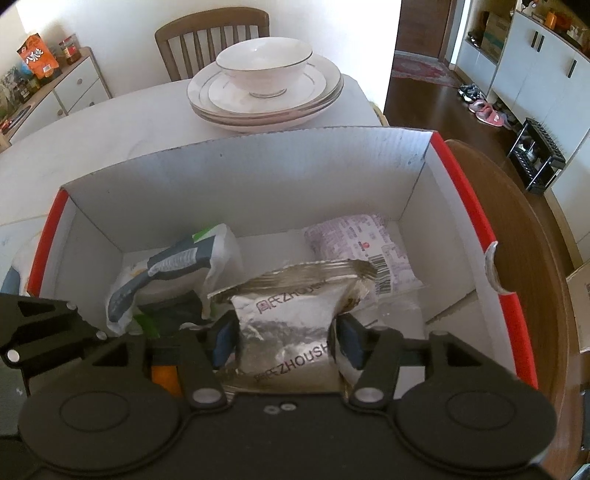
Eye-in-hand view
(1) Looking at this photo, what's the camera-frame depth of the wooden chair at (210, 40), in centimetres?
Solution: ~80.3 cm.
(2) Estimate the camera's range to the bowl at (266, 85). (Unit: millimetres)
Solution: ~276 mm.
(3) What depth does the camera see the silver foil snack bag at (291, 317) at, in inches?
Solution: ~4.7 in.
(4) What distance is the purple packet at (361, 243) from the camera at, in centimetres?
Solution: ~18.3 cm.
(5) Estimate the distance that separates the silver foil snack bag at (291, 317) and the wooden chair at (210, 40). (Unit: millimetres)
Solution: ~1132 mm.
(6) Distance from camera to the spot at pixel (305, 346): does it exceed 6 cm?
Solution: Yes.
